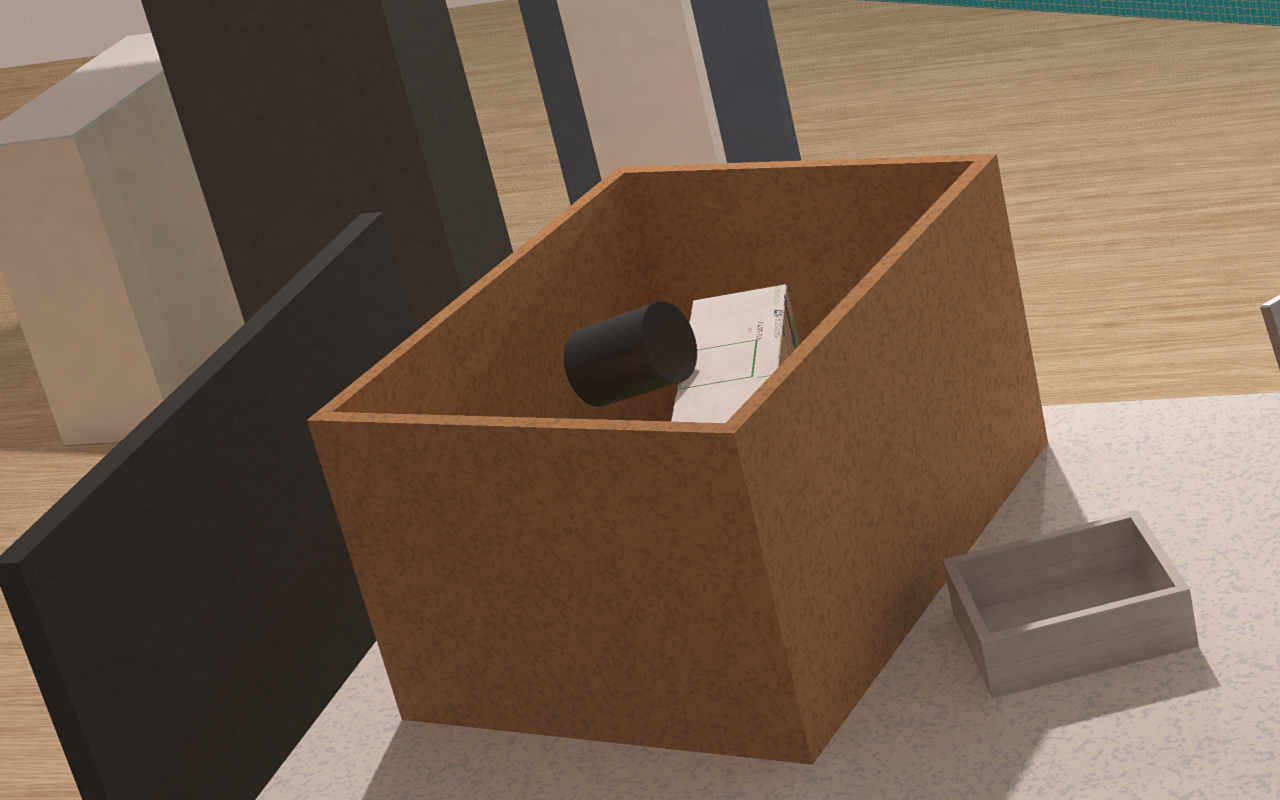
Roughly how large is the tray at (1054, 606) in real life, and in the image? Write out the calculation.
Physical size ≈ 13.5 cm
Edges: (961, 630), (1180, 575)
Size in the image = √((1180 - 961)² + (630 - 575)²) = 226 px
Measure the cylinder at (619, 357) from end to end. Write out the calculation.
Physical size ≈ 8.5 cm
Edges: (567, 375), (693, 333)
Size in the image = √((693 - 567)² + (375 - 333)²) = 133 px
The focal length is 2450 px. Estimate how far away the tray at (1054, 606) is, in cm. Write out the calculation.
Depth = focal length × physical size / size in the image = 2450 × 13.5 / 226 = 146.3 cm
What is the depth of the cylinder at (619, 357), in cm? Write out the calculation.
Depth = focal length × physical size / size in the image = 2450 × 8.5 / 133 = 156.6 cm
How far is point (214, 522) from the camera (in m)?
1.665
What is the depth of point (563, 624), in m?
1.478
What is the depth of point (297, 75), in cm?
373.6
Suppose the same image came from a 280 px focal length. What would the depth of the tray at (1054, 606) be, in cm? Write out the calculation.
Depth = focal length × physical size / size in the image = 280 × 13.5 / 226 = 16.7 cm
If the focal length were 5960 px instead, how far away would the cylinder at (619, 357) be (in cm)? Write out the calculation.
Depth = focal length × physical size / size in the image = 5960 × 8.5 / 133 = 380.9 cm
